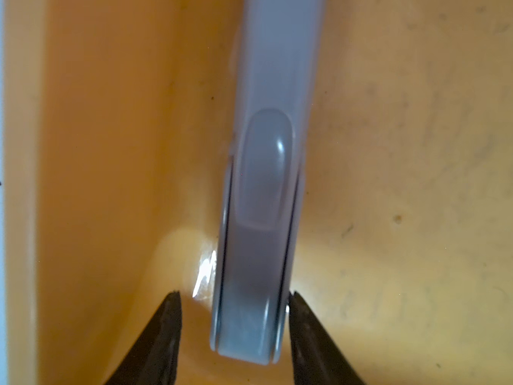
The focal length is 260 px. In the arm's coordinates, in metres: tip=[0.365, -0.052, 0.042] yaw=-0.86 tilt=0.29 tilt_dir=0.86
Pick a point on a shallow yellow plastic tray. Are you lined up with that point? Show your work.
Shallow yellow plastic tray: pixel (444, 275)
Going straight down, the gripper lands at: (230, 308)
Gap right in the picture: about 0.097 m
Gap up in the picture: about -0.001 m
Picture right, in the arm's axes = (cos(yaw), sin(yaw)) = (cos(-0.86), sin(-0.86)) = (0.652, -0.758)
Picture up, in the arm's axes = (-sin(yaw), cos(yaw)) = (0.758, 0.652)
Move = gap right * picture right + gap up * picture up = 0.097 * (0.652, -0.758) + (-0.001) * (0.758, 0.652) = (0.062, -0.074) m
New position = tip + move = (0.365, -0.052) + (0.062, -0.074) = (0.427, -0.126) m
Length of the move = sqrt(0.062^2 + (-0.074)^2) = 0.097 m
Lined up (within 0.02 m)? 0.097 >= 0.02, so no
